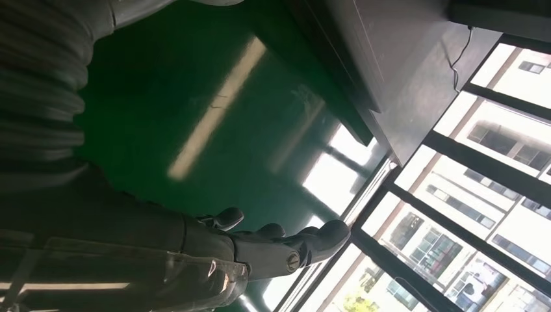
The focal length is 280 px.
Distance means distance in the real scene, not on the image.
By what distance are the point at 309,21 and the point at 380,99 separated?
4.79 inches

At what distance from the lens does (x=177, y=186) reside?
0.273 meters

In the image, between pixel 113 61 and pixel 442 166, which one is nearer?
pixel 113 61

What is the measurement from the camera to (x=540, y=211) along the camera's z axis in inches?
69.66

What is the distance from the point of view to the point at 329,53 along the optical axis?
0.929ft

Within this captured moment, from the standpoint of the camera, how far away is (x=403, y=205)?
6.789 ft

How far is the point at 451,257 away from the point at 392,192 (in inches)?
22.76

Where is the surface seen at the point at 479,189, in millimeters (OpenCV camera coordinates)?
(1414, 206, 1912)

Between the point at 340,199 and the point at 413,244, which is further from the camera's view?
the point at 413,244

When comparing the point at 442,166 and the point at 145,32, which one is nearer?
the point at 145,32

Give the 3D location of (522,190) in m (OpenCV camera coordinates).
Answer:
(1.553, 0.191, 1.736)

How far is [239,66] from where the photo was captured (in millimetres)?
252

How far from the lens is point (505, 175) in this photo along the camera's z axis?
1.765 m

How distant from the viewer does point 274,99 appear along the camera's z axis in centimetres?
30.2

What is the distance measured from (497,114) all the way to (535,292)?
45.58 inches

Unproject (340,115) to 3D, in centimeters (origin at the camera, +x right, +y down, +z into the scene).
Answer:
(9.6, -6.4, 40.4)

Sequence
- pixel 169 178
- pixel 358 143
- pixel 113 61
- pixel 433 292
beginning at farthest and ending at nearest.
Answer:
pixel 433 292 → pixel 358 143 → pixel 169 178 → pixel 113 61

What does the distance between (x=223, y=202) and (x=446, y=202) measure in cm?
210.3

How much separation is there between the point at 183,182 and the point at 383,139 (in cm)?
34.2

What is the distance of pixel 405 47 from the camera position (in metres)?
0.292

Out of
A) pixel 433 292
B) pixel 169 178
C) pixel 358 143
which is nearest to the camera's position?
pixel 169 178

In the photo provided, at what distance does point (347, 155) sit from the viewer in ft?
1.584

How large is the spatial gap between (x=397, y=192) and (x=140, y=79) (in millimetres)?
2130
